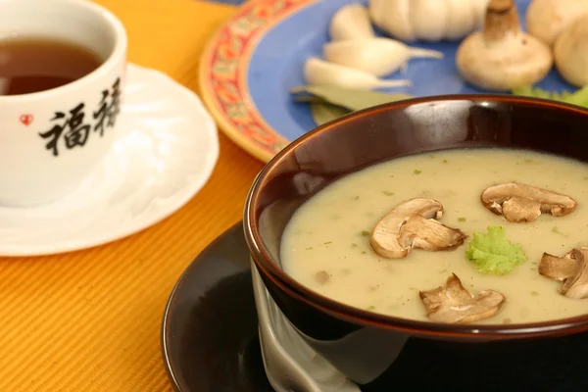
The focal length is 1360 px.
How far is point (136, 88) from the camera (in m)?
0.468
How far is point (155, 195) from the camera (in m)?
0.419
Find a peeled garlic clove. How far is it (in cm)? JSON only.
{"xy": [374, 55], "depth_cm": 49.3}
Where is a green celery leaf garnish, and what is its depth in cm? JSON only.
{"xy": [494, 252], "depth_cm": 33.0}
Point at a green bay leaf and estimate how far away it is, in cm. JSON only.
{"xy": [348, 96], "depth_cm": 46.1}
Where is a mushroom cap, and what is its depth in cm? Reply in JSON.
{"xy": [503, 61], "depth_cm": 48.9}
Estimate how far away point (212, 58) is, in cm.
48.4
